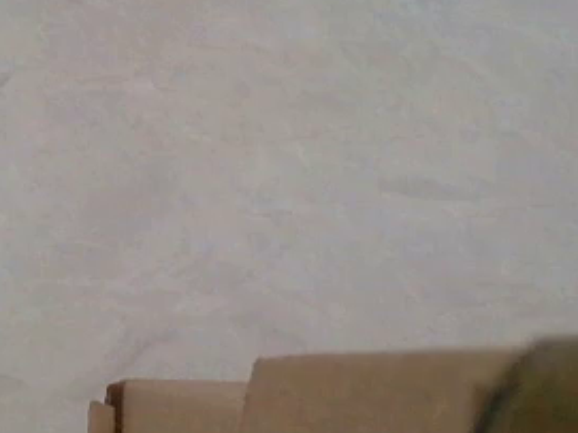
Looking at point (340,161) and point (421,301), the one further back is point (340,161).
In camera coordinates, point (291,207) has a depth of 31.7 cm.
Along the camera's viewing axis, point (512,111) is 40.3 cm out.
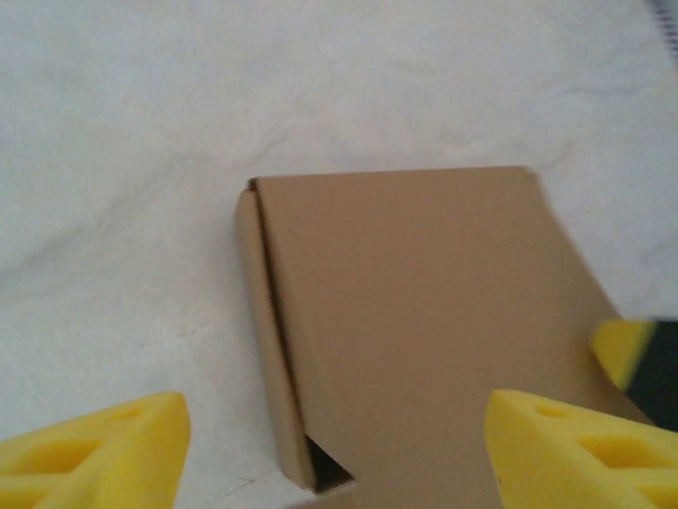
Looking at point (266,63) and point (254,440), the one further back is point (266,63).
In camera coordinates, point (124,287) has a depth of 21.2 cm.
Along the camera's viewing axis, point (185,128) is 25.0 cm out.
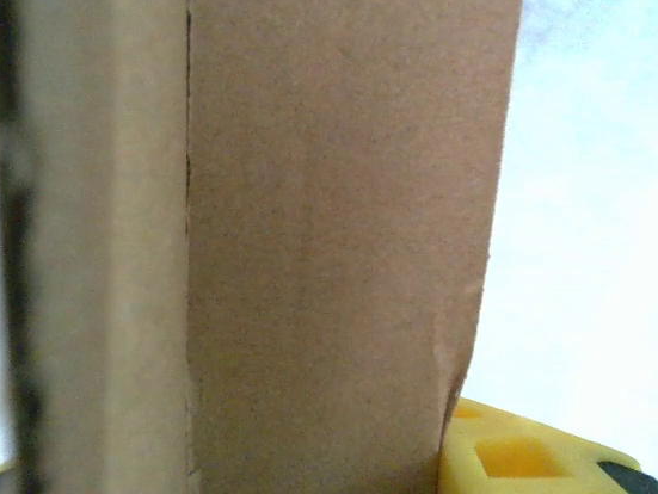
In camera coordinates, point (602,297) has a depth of 18.9 cm.
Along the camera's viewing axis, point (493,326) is 19.5 cm out.
